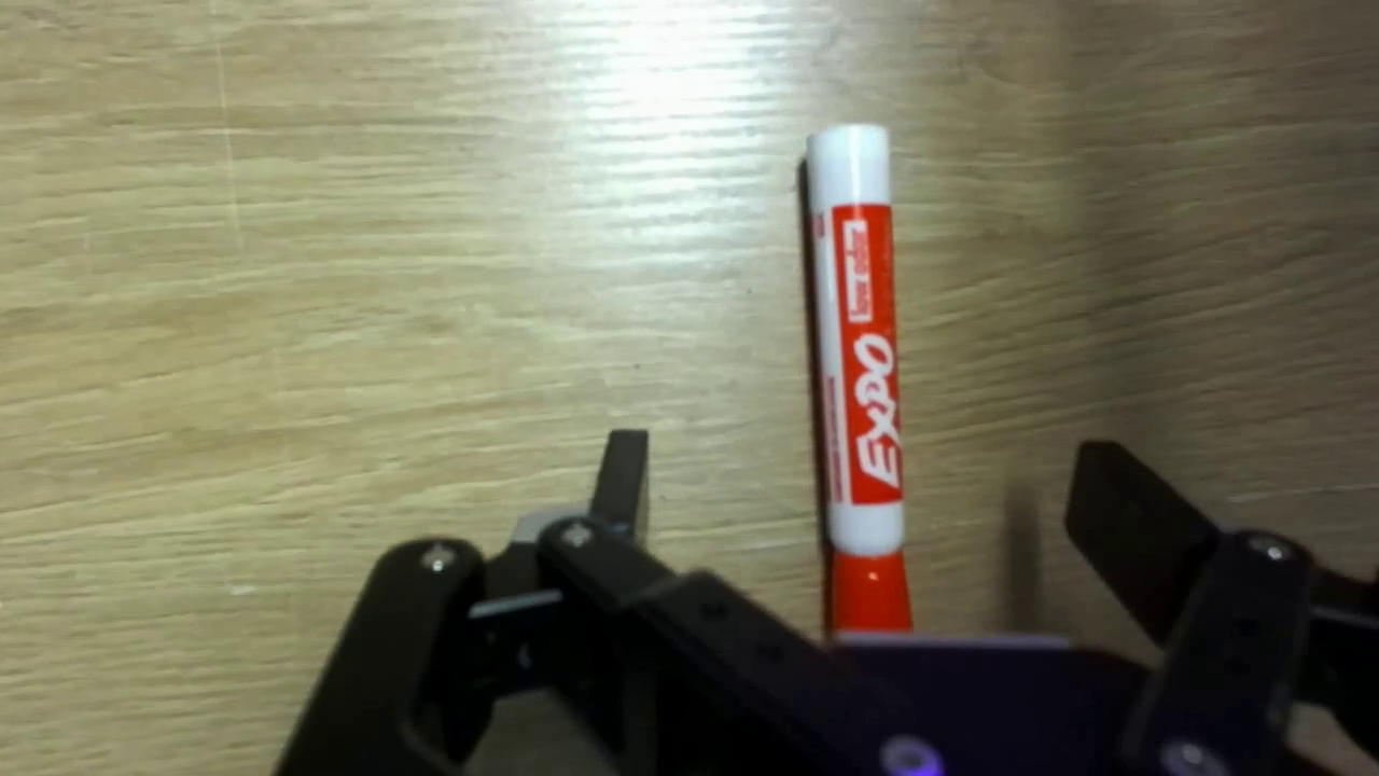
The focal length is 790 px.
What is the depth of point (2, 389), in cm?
17.8
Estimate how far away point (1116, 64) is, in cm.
19.6
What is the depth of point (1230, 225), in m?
0.199
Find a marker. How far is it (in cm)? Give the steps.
Location: (849, 149)
Edges: (820, 380), (896, 376)
Size in pixels = √((896 - 820)² + (380 - 376)²) = 76 px
Physical size ≈ 1.6 cm
Depth = focal length · physical size / size in pixels = 790 · 1.6 / 76 = 16.6 cm
